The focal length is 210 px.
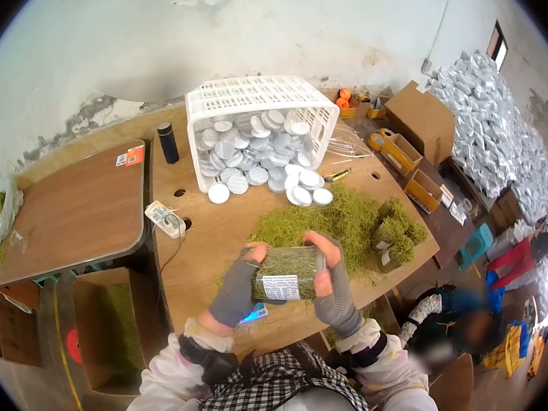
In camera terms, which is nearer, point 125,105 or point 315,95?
point 315,95

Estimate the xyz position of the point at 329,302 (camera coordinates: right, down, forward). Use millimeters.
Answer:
(75, 130, 254)

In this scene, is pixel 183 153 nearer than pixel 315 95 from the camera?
No

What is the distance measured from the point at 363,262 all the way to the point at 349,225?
0.156 meters

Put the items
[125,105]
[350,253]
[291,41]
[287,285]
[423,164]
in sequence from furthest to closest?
1. [423,164]
2. [291,41]
3. [125,105]
4. [350,253]
5. [287,285]

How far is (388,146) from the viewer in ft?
3.758

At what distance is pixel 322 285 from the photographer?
0.249 meters

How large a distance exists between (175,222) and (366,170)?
3.107 feet

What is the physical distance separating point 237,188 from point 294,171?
0.252 metres

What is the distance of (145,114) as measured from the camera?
95.4 cm

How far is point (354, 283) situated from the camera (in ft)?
2.249

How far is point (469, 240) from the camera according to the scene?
1.498 meters

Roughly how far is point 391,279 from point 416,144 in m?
1.175

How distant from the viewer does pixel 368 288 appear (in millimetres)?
678

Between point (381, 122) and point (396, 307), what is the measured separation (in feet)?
4.921

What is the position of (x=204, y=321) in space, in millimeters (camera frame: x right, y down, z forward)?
(-104, 172, 267)

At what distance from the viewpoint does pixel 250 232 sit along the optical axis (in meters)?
0.752

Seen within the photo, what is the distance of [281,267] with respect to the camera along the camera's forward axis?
29.1 centimetres

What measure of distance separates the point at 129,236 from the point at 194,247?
11.34 inches

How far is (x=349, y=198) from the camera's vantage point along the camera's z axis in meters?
0.828

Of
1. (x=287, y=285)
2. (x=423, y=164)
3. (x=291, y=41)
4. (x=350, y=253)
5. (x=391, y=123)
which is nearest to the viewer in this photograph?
(x=287, y=285)

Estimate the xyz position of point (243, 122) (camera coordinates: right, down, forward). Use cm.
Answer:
(-13.0, -36.3, 86.2)

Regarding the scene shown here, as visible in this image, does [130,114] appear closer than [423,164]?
Yes
